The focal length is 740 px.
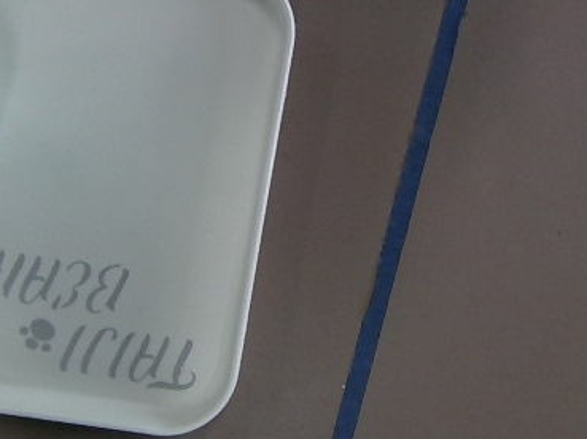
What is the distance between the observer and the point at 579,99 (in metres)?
0.361

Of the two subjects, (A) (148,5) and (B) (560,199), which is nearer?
(A) (148,5)

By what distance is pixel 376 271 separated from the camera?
363 millimetres

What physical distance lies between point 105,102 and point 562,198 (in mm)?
228

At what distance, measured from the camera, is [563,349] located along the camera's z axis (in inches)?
14.68

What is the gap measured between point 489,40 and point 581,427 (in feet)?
0.658

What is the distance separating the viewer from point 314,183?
35.7cm

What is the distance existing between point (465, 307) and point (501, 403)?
5.2 centimetres

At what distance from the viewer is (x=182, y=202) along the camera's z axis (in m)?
0.353

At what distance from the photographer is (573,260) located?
1.210 ft

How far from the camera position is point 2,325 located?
353 mm

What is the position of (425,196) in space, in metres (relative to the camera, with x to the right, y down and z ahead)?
(0.065, -0.011, 0.361)

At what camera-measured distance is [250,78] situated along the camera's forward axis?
34.9 cm

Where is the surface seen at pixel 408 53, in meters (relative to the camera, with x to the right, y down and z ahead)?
(0.056, -0.081, 0.354)

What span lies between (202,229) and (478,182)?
137mm

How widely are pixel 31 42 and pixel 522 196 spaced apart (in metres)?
0.248

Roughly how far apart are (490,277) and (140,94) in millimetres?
193

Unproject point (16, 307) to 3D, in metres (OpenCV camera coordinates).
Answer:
(-0.131, 0.042, 0.353)

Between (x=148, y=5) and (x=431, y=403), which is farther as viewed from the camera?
(x=431, y=403)

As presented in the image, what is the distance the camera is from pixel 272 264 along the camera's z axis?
360mm
